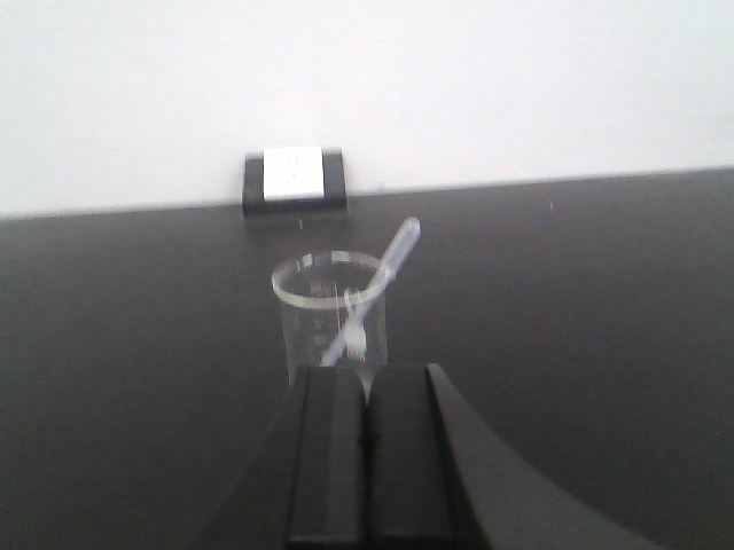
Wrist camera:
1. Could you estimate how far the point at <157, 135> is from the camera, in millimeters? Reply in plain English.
Seen from the camera, the point at <157, 135> lies at a depth of 834 mm.
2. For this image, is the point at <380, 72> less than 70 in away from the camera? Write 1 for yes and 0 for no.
1
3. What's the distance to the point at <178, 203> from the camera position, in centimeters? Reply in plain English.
The point at <178, 203> sits 87.5 cm from the camera.
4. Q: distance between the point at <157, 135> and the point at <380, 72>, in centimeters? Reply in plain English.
The distance of the point at <157, 135> from the point at <380, 72> is about 33.8 cm.
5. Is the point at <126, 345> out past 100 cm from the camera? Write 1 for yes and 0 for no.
0
